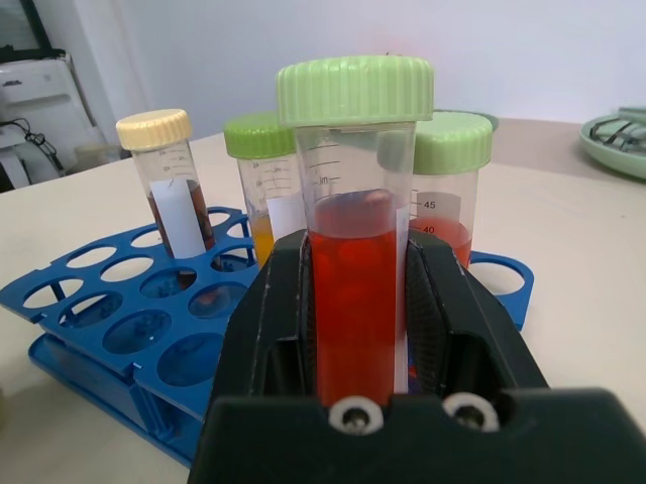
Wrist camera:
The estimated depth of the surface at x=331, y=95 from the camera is 7.2cm.
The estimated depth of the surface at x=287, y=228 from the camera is 16.5cm.
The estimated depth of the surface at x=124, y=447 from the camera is 16.7cm.
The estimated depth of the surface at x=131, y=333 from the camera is 17.0cm.
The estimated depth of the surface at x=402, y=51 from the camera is 63.2cm.
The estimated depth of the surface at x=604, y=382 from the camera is 16.5cm.
